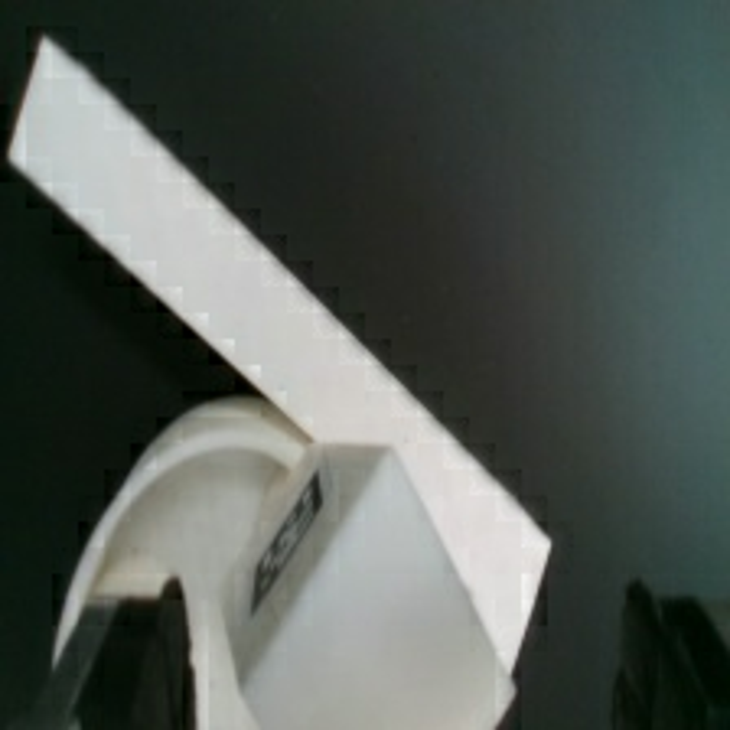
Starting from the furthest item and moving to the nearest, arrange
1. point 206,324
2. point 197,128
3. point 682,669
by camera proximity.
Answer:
1. point 197,128
2. point 206,324
3. point 682,669

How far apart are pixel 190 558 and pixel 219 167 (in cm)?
7.3

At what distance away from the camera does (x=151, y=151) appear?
0.451 feet

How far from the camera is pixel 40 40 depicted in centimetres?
15.8

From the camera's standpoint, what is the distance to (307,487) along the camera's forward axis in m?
0.121

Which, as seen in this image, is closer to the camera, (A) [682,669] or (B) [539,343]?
(A) [682,669]

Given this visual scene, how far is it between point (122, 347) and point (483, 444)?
0.417 ft

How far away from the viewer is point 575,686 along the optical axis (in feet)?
0.681

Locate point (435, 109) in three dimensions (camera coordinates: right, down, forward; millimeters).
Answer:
(23, -49, 180)

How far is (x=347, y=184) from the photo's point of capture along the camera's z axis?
0.176 metres

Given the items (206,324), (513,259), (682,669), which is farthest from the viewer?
(513,259)

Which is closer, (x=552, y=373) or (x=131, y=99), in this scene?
(x=131, y=99)

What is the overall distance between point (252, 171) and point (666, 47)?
0.154 m

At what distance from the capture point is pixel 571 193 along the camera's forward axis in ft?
0.624

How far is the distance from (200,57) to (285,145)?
0.099 feet

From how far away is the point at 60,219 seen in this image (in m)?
0.162

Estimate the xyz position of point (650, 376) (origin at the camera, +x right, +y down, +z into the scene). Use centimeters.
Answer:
(10.9, 0.4, 20.2)

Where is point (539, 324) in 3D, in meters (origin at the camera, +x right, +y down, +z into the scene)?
(0.063, -0.007, 0.192)

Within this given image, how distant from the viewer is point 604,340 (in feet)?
0.647

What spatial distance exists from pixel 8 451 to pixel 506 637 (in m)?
0.164

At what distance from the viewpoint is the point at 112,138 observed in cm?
13.5

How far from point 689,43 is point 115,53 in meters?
0.202
